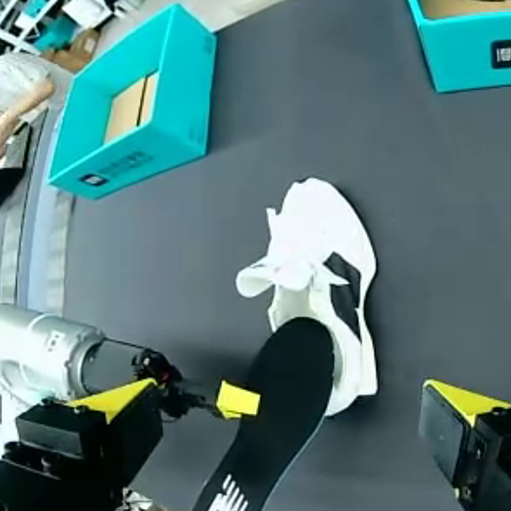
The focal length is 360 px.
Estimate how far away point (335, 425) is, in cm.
43.9
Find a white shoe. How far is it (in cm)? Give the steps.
Pixel: (317, 265)
Edge pixels: (267, 209), (375, 360)
Span in pixels = sqrt((375 - 267)**2 + (360 - 209)**2) = 186 px
True span ~ 22.3 cm
Depth = focal length * true span / span in pixels = 360 * 22.3 / 186 = 43.2 cm
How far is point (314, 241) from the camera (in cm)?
41.3
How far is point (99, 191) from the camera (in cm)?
73.6
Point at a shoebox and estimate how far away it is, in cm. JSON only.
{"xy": [135, 115], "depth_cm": 74.8}
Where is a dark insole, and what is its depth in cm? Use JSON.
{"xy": [290, 375], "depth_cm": 35.0}
